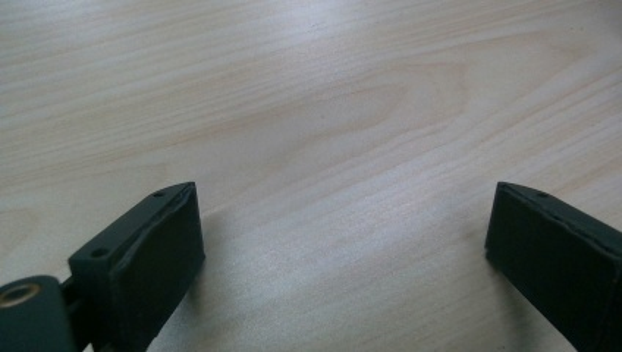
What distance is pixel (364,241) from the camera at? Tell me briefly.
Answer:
It's 102 millimeters away.
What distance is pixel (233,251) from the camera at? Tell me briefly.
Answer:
Estimated at 100 millimeters.
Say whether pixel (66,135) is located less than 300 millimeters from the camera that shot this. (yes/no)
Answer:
yes
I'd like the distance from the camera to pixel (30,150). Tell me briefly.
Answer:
That's 118 millimeters.
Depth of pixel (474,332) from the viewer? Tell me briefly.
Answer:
It's about 91 millimeters away.
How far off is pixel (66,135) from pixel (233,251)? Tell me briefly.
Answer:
83 millimeters
